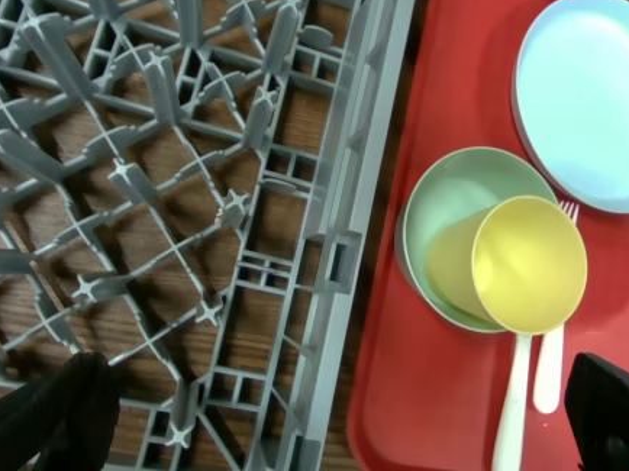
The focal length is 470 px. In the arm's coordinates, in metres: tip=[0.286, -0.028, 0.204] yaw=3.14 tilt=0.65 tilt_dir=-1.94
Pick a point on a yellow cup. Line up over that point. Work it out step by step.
Yellow cup: at (507, 255)
Where the gripper would land: (252, 309)
Offset right in the picture ≈ 0.163 m
Offset up in the picture ≈ 0.036 m
Picture right, in the arm's axes = (cos(yaw), sin(yaw)) = (cos(3.14), sin(3.14)) = (-1.000, 0.002)
Picture up, in the arm's axes = (-sin(yaw), cos(yaw)) = (-0.002, -1.000)
Move = offset right × picture right + offset up × picture up = 0.163 × (-1.000, 0.002) + 0.036 × (-0.002, -1.000) = (-0.163, -0.036) m
New position = tip + move = (0.286, -0.028) + (-0.163, -0.036) = (0.123, -0.064) m
Distance to move = √((-0.163)² + (-0.036)²) = 0.167 m
Already lined up (within 0.02 m)? 0.167 ≥ 0.02, so no
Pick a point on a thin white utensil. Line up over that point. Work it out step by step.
Thin white utensil: at (547, 390)
Where the gripper would land: (252, 309)
Offset right in the picture ≈ 0.217 m
Offset up in the picture ≈ -0.060 m
Picture right, in the arm's axes = (cos(yaw), sin(yaw)) = (cos(3.14), sin(3.14)) = (-1.000, 0.002)
Picture up, in the arm's axes = (-sin(yaw), cos(yaw)) = (-0.002, -1.000)
Move = offset right × picture right + offset up × picture up = 0.217 × (-1.000, 0.002) + (-0.060) × (-0.002, -1.000) = (-0.217, 0.060) m
New position = tip + move = (0.286, -0.028) + (-0.217, 0.060) = (0.069, 0.032) m
Distance to move = √((-0.217)² + 0.060²) = 0.225 m
Already lined up (within 0.02 m)? 0.225 ≥ 0.02, so no
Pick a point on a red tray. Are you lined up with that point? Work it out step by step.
Red tray: at (434, 368)
Where the gripper would land: (252, 309)
Offset right in the picture ≈ 0.129 m
Offset up in the picture ≈ -0.042 m
Picture right, in the arm's axes = (cos(yaw), sin(yaw)) = (cos(3.14), sin(3.14)) = (-1.000, 0.002)
Picture up, in the arm's axes = (-sin(yaw), cos(yaw)) = (-0.002, -1.000)
Move = offset right × picture right + offset up × picture up = 0.129 × (-1.000, 0.002) + (-0.042) × (-0.002, -1.000) = (-0.129, 0.042) m
New position = tip + move = (0.286, -0.028) + (-0.129, 0.042) = (0.157, 0.014) m
Distance to move = √((-0.129)² + 0.042²) = 0.136 m
Lined up (within 0.02 m)? 0.136 ≥ 0.02, so no
